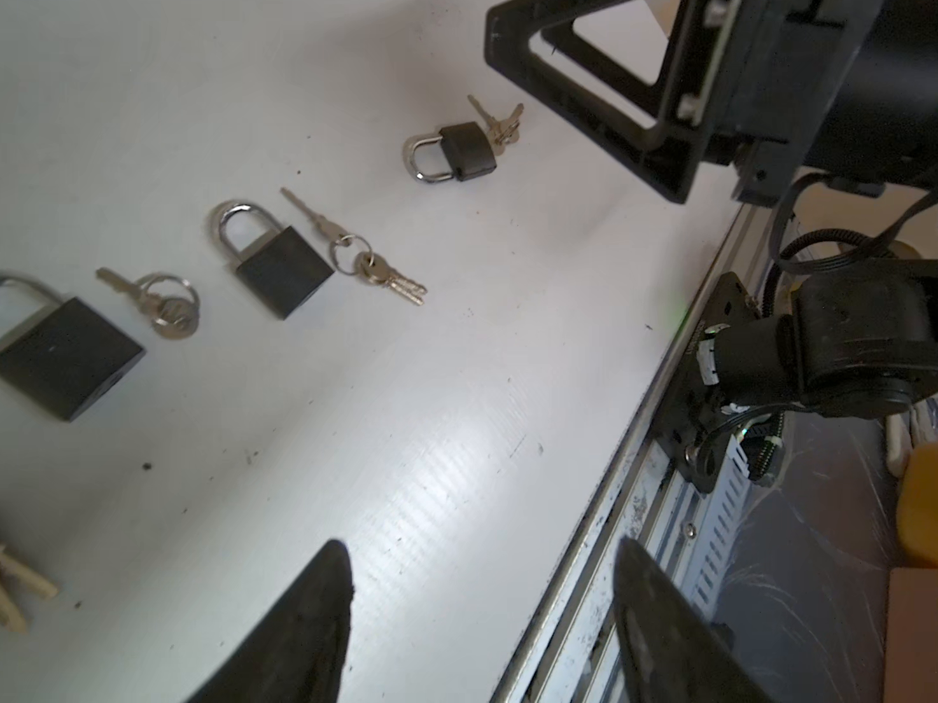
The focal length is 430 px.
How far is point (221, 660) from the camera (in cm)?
16.1
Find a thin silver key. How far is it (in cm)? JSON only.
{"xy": [328, 227], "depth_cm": 21.5}
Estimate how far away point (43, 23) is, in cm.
17.5
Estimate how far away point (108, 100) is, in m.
0.181
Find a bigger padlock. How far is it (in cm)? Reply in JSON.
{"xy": [64, 362], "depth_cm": 14.8}
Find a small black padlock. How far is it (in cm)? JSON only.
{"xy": [285, 269], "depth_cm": 19.3}
